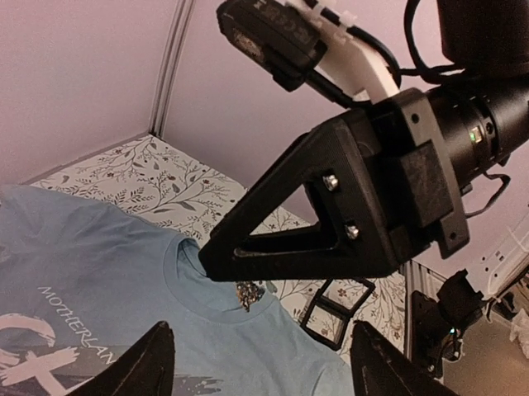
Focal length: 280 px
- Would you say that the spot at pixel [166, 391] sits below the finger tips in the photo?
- Yes.
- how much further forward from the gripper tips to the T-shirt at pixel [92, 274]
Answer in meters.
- Along the gripper's pointing direction, the T-shirt at pixel [92, 274] lies ahead of the fingertips by 0.180 meters.
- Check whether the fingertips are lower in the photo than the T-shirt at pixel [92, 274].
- Yes.
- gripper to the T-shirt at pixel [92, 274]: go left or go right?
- The side of the gripper that the T-shirt at pixel [92, 274] is on is the left.
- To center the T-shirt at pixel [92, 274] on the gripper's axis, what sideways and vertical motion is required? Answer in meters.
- Aligning the claw with the T-shirt at pixel [92, 274] in the gripper's own frame takes 0.226 meters to the left and 0.147 meters down.
